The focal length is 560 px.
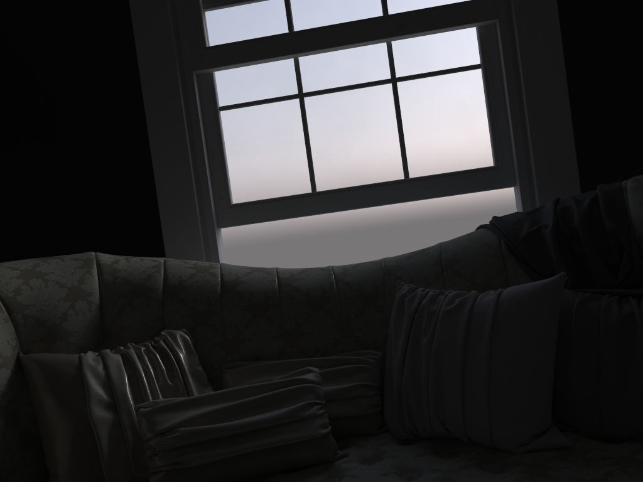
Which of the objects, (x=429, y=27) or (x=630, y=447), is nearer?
(x=630, y=447)

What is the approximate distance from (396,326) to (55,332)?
1.08 m

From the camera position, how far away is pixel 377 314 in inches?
75.1

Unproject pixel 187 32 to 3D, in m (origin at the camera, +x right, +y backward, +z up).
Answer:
(-0.61, -2.53, 1.00)

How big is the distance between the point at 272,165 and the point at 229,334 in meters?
0.95

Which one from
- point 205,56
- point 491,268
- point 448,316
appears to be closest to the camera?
point 448,316

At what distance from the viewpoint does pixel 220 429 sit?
1.45 meters

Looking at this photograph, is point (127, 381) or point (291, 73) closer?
point (127, 381)

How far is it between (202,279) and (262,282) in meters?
0.22

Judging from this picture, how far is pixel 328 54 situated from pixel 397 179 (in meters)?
0.65

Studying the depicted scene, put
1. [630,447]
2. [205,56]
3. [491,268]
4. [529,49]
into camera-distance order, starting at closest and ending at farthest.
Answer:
[630,447]
[491,268]
[529,49]
[205,56]

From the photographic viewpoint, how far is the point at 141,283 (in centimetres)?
198

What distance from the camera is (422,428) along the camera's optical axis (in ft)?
5.15

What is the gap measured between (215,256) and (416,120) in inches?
43.4

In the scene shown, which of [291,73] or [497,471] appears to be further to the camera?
[291,73]

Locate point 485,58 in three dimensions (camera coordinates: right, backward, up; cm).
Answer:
(72, -246, 86)

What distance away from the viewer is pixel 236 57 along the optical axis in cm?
251

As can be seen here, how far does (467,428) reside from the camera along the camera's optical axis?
149cm

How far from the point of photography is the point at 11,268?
1822 mm

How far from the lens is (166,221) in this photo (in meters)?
2.54

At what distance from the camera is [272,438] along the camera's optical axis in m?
1.46

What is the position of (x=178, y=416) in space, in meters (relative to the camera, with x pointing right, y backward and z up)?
(-0.39, -1.50, -0.44)

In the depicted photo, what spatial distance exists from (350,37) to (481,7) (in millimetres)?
572
